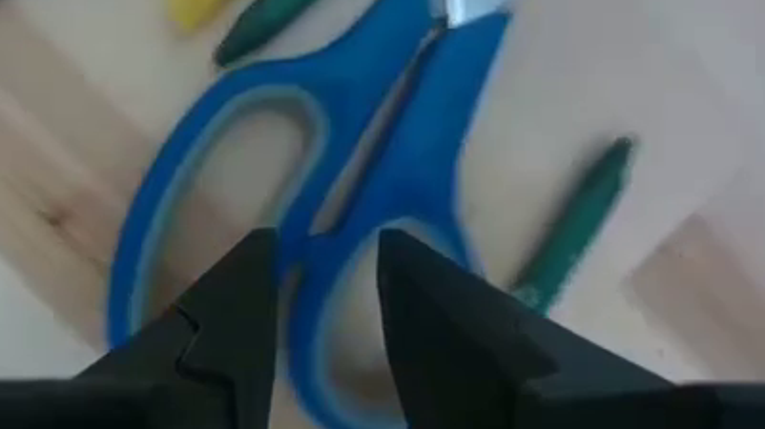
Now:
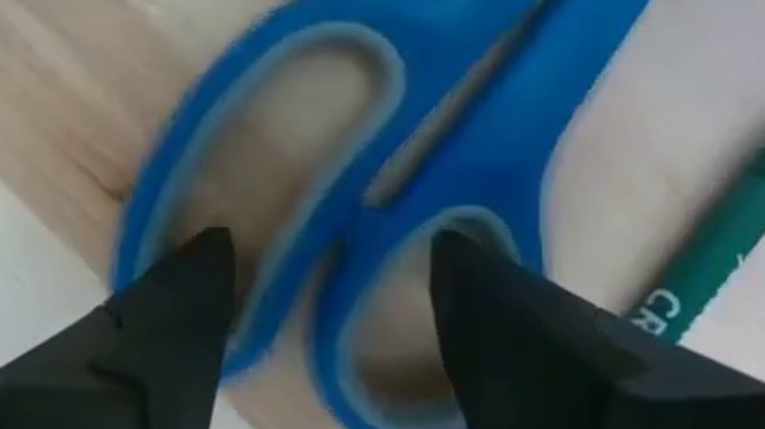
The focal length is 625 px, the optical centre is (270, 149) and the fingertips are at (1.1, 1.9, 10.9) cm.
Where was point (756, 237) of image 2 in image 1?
[585, 239]
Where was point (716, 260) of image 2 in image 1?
[561, 260]
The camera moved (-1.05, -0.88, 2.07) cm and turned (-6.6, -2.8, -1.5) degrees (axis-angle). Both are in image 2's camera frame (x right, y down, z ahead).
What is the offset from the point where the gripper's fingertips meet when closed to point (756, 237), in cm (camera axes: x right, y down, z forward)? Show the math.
In image 1: (585, 239)
Lens distortion: small
With the camera's turn undone = (585, 239) rotated by (6.6, 2.8, 1.5) degrees = (619, 176)
Parallax in x = 619 - 756 = -137 px
Pixels from centre = 619 - 270 = 349 px
Depth = (focal length * move right - pixels from centre * move ahead) / parallax = (625 * (-1.05) - 349 * 2.07) / (-137) = (-656.25 - 722.43) / (-137) = -1378.68 / (-137) = 10.1 cm
Right of the camera = (x - centre x) * depth / focal length = (756 - 270) * 10.1 / 625 = 7.9 cm
Down from the camera = (y - centre y) * depth / focal length = (237 - 149) * 10.1 / 625 = 1.4 cm
From the fingertips = (right, down, depth) - fingertips = (7.9, 1.4, 10.1) - (1.1, 1.9, 10.9) = (6.8, -0.5, -0.8) cm
Would closing now pinch that exact spot? no
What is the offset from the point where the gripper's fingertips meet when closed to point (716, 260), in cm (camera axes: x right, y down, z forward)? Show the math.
In image 1: (561, 260)
Lens distortion: small
With the camera's turn undone = (561, 260) rotated by (6.6, 2.8, 1.5) degrees = (592, 197)
Parallax in x = 592 - 716 = -124 px
Pixels from centre = 592 - 270 = 322 px
Depth = (focal length * move right - pixels from centre * move ahead) / parallax = (625 * (-1.05) - 322 * 2.07) / (-124) = (-656.25 - 666.54) / (-124) = -1322.79 / (-124) = 10.7 cm
Right of the camera = (x - centre x) * depth / focal length = (716 - 270) * 10.7 / 625 = 7.6 cm
Down from the camera = (y - centre y) * depth / focal length = (260 - 149) * 10.7 / 625 = 1.9 cm
From the fingertips = (right, down, depth) - fingertips = (7.6, 1.9, 10.7) - (1.1, 1.9, 10.9) = (6.5, 0.0, -0.2) cm
Would closing now pinch that exact spot? no
